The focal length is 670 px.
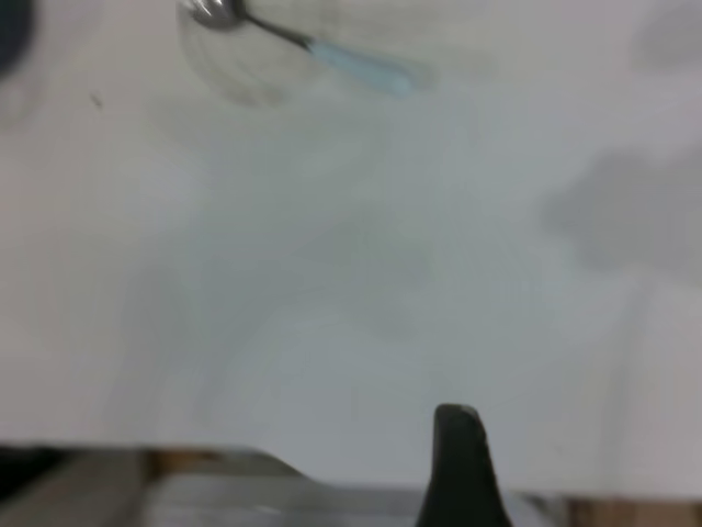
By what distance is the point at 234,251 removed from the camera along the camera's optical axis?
1.347 ft

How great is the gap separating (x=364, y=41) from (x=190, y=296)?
7.54 inches

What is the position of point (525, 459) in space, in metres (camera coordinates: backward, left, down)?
(-0.390, -0.105, 0.110)

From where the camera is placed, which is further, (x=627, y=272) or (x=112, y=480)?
(x=112, y=480)

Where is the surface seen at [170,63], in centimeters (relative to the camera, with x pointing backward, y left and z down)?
(-39.1, 10.2, -12.0)

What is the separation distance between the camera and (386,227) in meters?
0.38

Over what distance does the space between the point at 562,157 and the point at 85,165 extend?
0.947ft

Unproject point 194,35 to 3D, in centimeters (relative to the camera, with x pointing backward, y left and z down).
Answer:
(-38.2, 8.5, -13.3)

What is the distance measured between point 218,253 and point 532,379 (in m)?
0.20

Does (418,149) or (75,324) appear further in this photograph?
(75,324)

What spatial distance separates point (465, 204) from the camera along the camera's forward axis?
1.180 feet

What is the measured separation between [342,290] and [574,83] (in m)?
0.17

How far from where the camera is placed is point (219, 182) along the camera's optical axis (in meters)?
0.40

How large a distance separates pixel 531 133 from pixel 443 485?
27.7 cm

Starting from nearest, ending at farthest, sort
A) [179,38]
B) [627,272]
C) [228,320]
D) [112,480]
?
[627,272] → [179,38] → [228,320] → [112,480]

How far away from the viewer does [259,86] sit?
377mm

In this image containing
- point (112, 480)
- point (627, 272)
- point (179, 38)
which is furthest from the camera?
point (112, 480)

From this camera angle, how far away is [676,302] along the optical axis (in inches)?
13.45

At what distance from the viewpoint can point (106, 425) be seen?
1.559ft

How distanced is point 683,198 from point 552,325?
0.09 metres

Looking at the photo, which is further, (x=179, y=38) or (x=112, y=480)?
(x=112, y=480)

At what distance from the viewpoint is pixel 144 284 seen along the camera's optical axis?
17.19 inches

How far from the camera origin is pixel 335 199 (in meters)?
0.38
